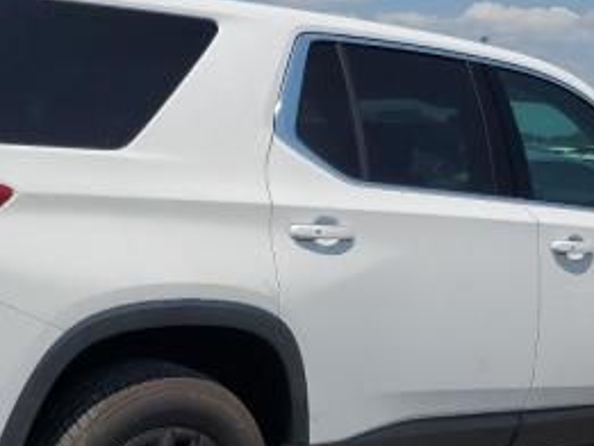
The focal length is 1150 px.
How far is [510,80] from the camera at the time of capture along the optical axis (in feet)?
14.1

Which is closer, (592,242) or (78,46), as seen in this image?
(78,46)

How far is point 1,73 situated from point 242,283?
85 cm

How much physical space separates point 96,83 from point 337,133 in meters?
0.84

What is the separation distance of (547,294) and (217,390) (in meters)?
1.45

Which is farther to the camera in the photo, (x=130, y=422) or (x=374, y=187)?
(x=374, y=187)

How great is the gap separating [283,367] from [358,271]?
1.25 feet

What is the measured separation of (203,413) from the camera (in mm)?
3118

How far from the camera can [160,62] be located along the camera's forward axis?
3243mm

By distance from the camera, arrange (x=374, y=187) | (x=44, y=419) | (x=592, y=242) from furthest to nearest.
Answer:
(x=592, y=242)
(x=374, y=187)
(x=44, y=419)

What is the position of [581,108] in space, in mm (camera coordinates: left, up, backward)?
(-1089, 437, -4603)

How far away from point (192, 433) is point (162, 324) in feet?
1.09

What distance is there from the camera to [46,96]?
2.97 metres

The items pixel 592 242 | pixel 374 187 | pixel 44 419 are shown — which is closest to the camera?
pixel 44 419

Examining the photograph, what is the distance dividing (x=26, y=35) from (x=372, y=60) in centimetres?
125

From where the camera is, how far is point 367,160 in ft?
12.0

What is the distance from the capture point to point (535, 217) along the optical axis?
4.11 meters

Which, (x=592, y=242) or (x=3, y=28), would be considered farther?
(x=592, y=242)

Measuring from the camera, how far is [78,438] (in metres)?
2.88

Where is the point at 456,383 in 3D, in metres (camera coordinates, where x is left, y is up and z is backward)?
(-0.52, -0.53, -3.82)

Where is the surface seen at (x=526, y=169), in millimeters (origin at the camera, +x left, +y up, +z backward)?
(-812, 186, -4214)

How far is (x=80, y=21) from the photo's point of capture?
313 cm

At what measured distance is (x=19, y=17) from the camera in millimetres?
3014
